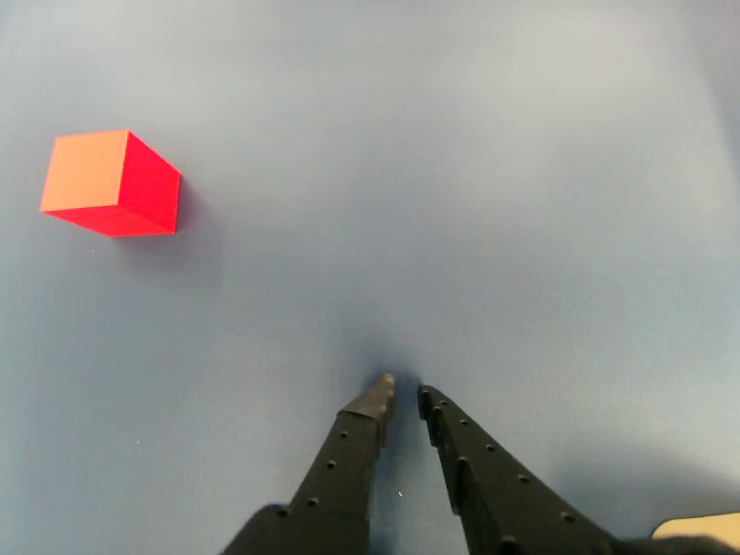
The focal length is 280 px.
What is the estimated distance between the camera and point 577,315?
128mm

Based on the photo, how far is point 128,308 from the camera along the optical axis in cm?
13.7

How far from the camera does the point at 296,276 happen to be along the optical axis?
0.446ft

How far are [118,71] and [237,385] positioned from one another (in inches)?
7.38

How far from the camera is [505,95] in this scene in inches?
5.76

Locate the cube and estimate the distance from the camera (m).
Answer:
(110, 183), 0.114 m

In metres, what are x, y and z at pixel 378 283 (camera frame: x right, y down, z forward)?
(0.008, 0.003, 0.134)

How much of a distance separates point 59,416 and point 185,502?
0.073m

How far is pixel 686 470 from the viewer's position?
4.60 inches

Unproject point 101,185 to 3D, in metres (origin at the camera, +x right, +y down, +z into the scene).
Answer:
(-0.105, -0.037, 0.114)

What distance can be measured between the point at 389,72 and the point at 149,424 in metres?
0.209

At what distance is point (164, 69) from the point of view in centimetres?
15.7

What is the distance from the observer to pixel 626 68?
14.6cm

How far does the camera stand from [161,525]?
12.2 centimetres

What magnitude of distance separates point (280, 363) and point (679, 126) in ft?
0.754
